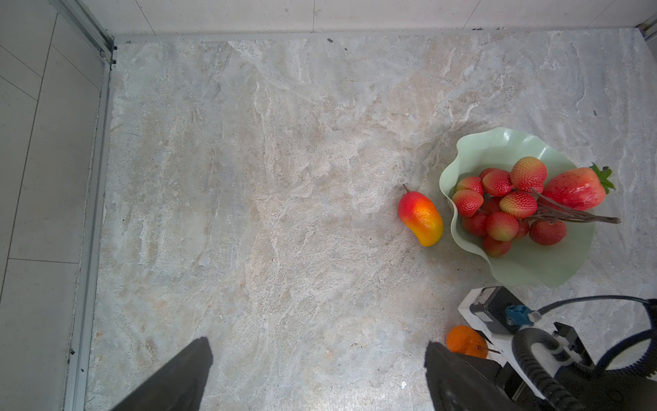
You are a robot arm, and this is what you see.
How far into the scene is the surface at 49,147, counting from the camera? 32.2 cm.
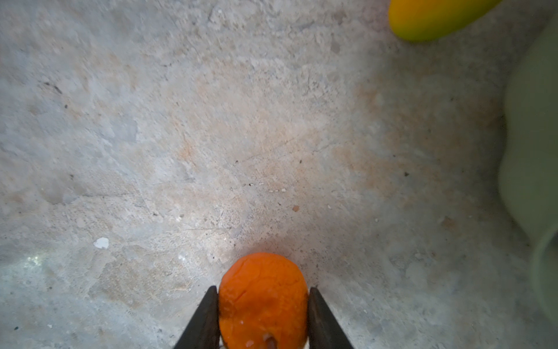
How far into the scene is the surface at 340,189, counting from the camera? 11.1 cm.
